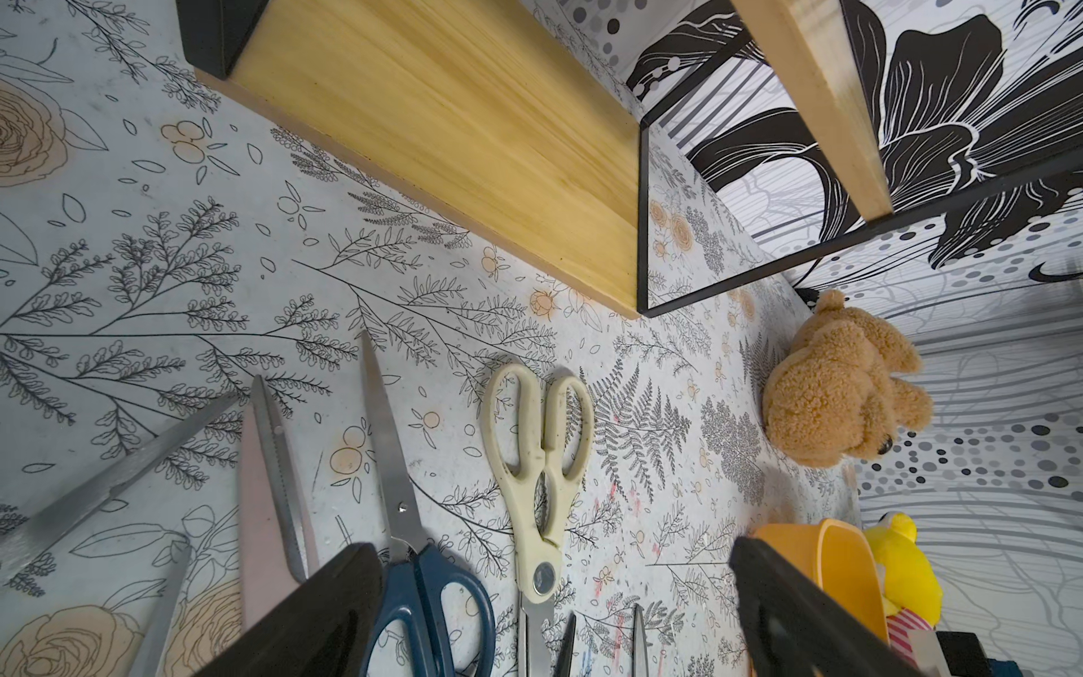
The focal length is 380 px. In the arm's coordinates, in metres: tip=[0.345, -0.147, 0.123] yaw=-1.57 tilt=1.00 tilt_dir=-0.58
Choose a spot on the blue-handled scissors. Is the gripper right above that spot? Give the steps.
Blue-handled scissors: at (419, 576)
Where the gripper would land: (397, 518)
Offset right in the picture ≈ 0.012 m
Offset up in the picture ≈ -0.023 m
Picture right, in the arm's axes = (cos(yaw), sin(yaw)) = (cos(-1.57), sin(-1.57)) = (0.001, -1.000)
Picture up, in the arm's axes = (-sin(yaw), cos(yaw)) = (1.000, 0.001)
Move = offset right * picture right + offset up * picture up = 0.012 * (0.001, -1.000) + (-0.023) * (1.000, 0.001) = (-0.023, -0.012) m
Target = tip + move = (0.345, -0.147) + (-0.023, -0.012) = (0.322, -0.159) m
Distance to move = sqrt((-0.023)^2 + (-0.012)^2) = 0.026 m
Lined up (within 0.02 m)? 0.026 >= 0.02, so no
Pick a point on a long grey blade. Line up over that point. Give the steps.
Long grey blade: at (268, 417)
Where the gripper would land: (397, 518)
Offset right in the picture ≈ -0.054 m
Offset up in the picture ≈ 0.038 m
Picture right, in the arm's axes = (cos(yaw), sin(yaw)) = (cos(-1.57), sin(-1.57)) = (0.001, -1.000)
Picture up, in the arm's axes = (-sin(yaw), cos(yaw)) = (1.000, 0.001)
Move = offset right * picture right + offset up * picture up = -0.054 * (0.001, -1.000) + 0.038 * (1.000, 0.001) = (0.038, 0.054) m
Target = tip + move = (0.345, -0.147) + (0.038, 0.054) = (0.383, -0.093) m
Distance to move = sqrt(0.038^2 + 0.054^2) = 0.066 m
Lined up to begin with (within 0.02 m)? 0.066 >= 0.02, so no
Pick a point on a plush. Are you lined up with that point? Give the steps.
Plush: at (836, 403)
Where the gripper would land: (397, 518)
Offset right in the picture ≈ 0.396 m
Offset up in the picture ≈ 0.078 m
Picture right, in the arm's axes = (cos(yaw), sin(yaw)) = (cos(-1.57), sin(-1.57)) = (0.001, -1.000)
Picture up, in the arm's axes = (-sin(yaw), cos(yaw)) = (1.000, 0.001)
Move = offset right * picture right + offset up * picture up = 0.396 * (0.001, -1.000) + 0.078 * (1.000, 0.001) = (0.078, -0.396) m
Target = tip + move = (0.345, -0.147) + (0.078, -0.396) = (0.423, -0.543) m
Distance to move = sqrt(0.078^2 + (-0.396)^2) = 0.404 m
Lined up (within 0.02 m)? 0.404 >= 0.02, so no
